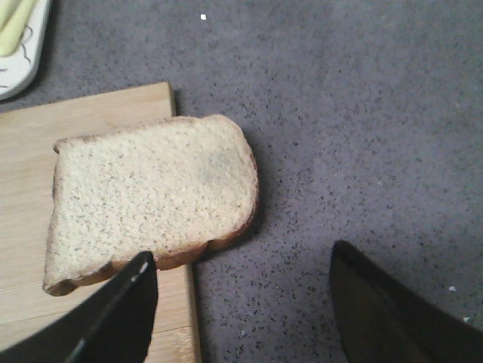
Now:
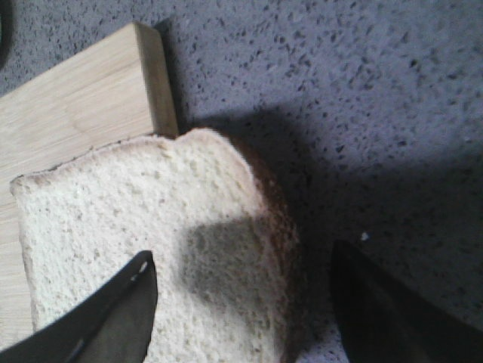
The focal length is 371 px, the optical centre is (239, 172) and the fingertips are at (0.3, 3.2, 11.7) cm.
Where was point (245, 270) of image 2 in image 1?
[235, 171]
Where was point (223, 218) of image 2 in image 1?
[224, 150]
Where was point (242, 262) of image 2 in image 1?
[233, 168]
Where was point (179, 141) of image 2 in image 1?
[203, 119]
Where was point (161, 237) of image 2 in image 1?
[184, 161]
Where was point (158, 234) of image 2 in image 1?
[183, 159]
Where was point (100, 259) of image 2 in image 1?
[135, 177]
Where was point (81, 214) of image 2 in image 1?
[123, 155]
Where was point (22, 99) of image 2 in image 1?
[59, 108]
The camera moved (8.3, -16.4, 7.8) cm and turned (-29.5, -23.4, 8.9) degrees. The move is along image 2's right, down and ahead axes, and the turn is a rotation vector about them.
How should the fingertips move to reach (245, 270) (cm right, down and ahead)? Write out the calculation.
In image 1: (235, 171)
Lens distortion: small
Without the rotation = (235, 171) rotated by (29.5, 23.4, -8.9) degrees = (393, -65)
Parallax in y = -65 - 270 = -335 px
Pixels from centre = -65 - 172 = -237 px
Depth = (focal length * move down - pixels from centre * move ahead) / parallax = (371 * (-16.4) - (-237) * 7.8) / (-335) = (-6084.4 - (-1848.6)) / (-335) = -4235.8 / (-335) = 12.6 cm
Right of the camera = (x - centre x) * depth / focal length = (245 - 239) * 12.6 / 371 = 0.2 cm
Down from the camera = (y - centre y) * depth / focal length = (270 - 172) * 12.6 / 371 = 3.3 cm
Offset = (right, down, depth) - fingertips = (0.2, 3.3, 12.6) - (0.3, 3.2, 11.7) = (-0.1, 0.1, 0.9) cm
Between the fingers? maybe
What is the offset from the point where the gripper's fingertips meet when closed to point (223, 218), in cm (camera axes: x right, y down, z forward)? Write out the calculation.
In image 1: (224, 150)
Lens distortion: small
Without the rotation = (224, 150) rotated by (29.5, 23.4, -8.9) degrees = (376, -92)
Parallax in y = -92 - 218 = -310 px
Pixels from centre = -92 - 172 = -264 px
Depth = (focal length * move down - pixels from centre * move ahead) / parallax = (371 * (-16.4) - (-264) * 7.8) / (-310) = (-6084.4 - (-2059.2)) / (-310) = -4025.2 / (-310) = 13.0 cm
Right of the camera = (x - centre x) * depth / focal length = (223 - 239) * 13.0 / 371 = -0.6 cm
Down from the camera = (y - centre y) * depth / focal length = (218 - 172) * 13.0 / 371 = 1.6 cm
Offset = (right, down, depth) - fingertips = (-0.6, 1.6, 13.0) - (0.3, 3.2, 11.7) = (-0.9, -1.6, 1.3) cm
Between the fingers? no
